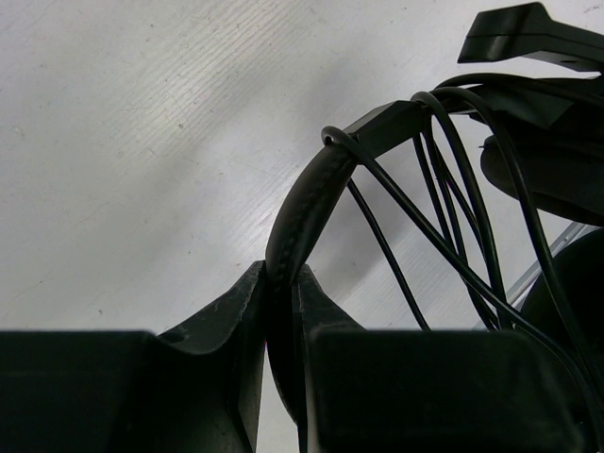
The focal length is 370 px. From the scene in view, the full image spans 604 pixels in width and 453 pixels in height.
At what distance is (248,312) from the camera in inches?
3.75

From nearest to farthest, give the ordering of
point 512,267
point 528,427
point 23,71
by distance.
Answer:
point 528,427, point 23,71, point 512,267

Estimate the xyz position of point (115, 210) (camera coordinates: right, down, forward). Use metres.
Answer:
(-0.113, -0.012, 0.233)

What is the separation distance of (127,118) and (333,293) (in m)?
0.187

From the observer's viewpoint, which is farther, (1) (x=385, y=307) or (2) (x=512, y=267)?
(2) (x=512, y=267)

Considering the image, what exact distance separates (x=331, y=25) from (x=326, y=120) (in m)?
0.061

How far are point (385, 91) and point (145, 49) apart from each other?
161 mm

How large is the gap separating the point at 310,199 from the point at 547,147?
0.080 meters

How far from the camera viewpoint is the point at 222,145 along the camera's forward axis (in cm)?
24.2

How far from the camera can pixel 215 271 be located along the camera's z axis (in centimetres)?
25.9

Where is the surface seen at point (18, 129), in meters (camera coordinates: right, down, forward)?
(-0.158, -0.057, 0.210)

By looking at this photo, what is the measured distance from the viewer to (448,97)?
0.122 metres

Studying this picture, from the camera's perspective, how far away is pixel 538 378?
0.033m

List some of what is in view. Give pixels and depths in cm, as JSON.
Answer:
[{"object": "padded headband", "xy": [307, 203], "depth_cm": 11.6}, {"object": "earcup", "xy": [557, 160], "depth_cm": 12.1}]

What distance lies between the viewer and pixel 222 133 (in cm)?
24.1

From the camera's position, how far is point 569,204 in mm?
128

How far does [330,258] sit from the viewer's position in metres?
0.281

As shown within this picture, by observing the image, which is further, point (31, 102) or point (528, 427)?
point (31, 102)
